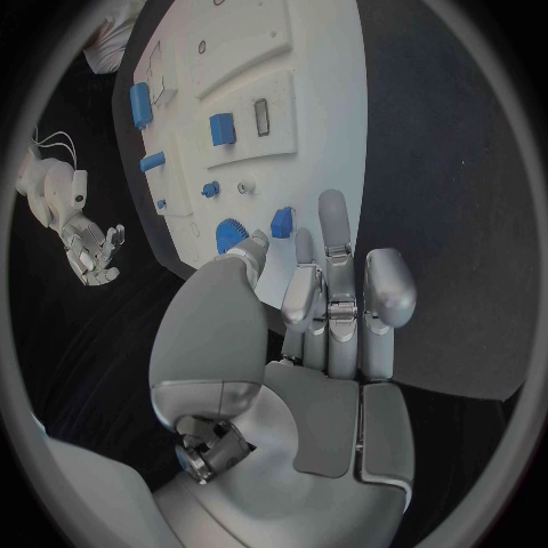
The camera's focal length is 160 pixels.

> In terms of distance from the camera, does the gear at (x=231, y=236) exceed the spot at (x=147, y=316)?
Nope.
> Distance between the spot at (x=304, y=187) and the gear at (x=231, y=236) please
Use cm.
About 10.0cm.
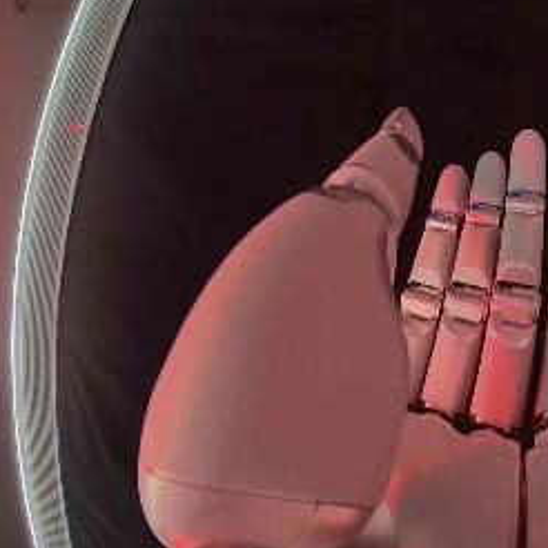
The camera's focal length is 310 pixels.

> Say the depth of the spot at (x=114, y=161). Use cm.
About 106.5cm.
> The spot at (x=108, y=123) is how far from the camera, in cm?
About 112.2cm.
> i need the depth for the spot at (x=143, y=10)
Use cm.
About 109.8cm.
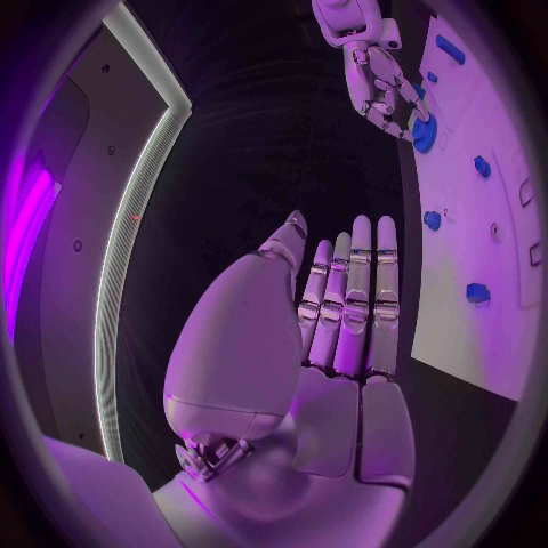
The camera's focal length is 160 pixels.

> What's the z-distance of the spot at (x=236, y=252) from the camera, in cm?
About 68.6cm.
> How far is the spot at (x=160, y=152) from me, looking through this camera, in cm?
About 97.0cm.
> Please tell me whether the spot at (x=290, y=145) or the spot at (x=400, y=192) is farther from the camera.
The spot at (x=290, y=145).
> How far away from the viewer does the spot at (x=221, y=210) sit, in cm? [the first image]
About 18.9cm.
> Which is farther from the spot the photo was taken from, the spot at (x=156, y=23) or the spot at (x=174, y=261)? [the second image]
The spot at (x=156, y=23).
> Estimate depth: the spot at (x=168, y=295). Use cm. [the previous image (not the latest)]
About 86.0cm.
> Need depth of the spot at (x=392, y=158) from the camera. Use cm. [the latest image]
About 55.1cm.
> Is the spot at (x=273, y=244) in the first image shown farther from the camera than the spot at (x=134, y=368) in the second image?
Nope.
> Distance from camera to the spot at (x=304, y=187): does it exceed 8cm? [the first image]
Yep.
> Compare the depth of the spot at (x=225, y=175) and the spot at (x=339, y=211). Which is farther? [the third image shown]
The spot at (x=225, y=175).
